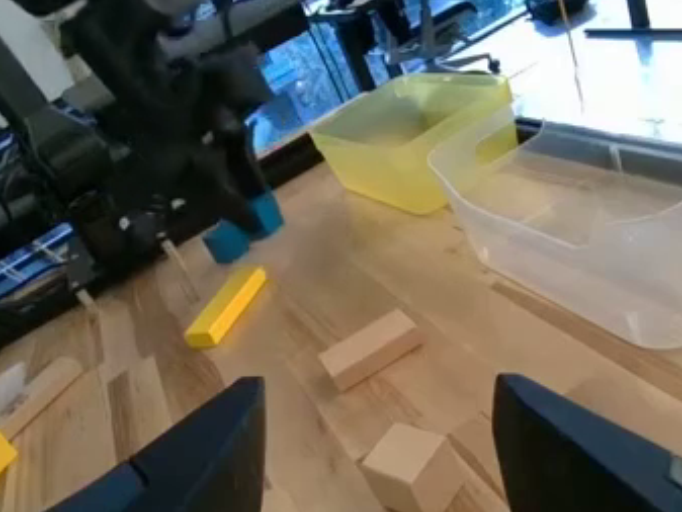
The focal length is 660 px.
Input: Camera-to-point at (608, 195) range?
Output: 46.5 cm
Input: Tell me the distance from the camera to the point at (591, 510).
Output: 7.4 cm
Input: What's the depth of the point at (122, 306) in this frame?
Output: 67.5 cm
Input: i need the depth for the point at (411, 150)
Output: 53.1 cm
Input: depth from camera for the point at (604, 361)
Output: 33.3 cm
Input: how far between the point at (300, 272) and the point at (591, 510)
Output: 49.8 cm
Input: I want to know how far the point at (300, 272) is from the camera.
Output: 56.7 cm
